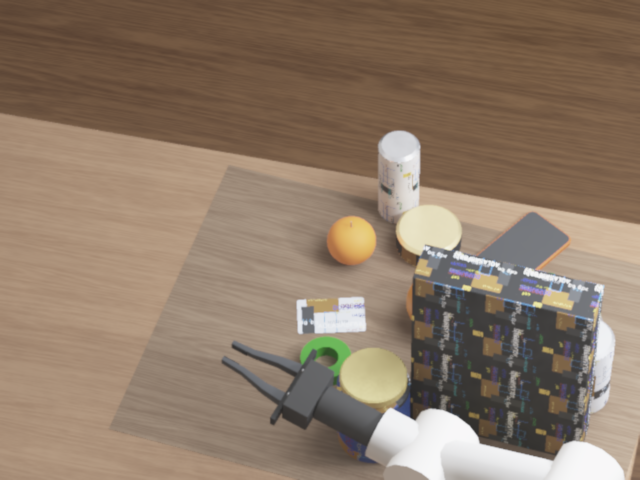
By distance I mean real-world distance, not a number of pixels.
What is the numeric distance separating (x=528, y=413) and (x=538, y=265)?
289 mm

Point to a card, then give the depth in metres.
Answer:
[331, 315], 3.458 metres

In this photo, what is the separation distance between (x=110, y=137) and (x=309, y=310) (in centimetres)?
40.2

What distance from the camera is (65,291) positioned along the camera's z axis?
349.1 cm

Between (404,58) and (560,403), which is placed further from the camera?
(404,58)

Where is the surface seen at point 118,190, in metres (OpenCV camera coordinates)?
(-0.268, -0.066, 3.595)

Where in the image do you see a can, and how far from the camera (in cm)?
(398,174), 346.6 cm

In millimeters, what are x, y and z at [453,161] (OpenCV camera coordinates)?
(227, -133, 4586)

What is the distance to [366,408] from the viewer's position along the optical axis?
310.8cm

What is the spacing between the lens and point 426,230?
349.9 cm

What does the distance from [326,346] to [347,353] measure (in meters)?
0.029

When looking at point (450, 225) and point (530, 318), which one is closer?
point (530, 318)

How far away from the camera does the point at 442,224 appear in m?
3.504

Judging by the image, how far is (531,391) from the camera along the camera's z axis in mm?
3231

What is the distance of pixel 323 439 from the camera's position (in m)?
3.341

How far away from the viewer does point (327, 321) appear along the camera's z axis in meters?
3.453

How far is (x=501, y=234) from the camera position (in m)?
3.528

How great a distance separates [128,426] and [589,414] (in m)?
0.571

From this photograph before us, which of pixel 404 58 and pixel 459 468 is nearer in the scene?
pixel 459 468
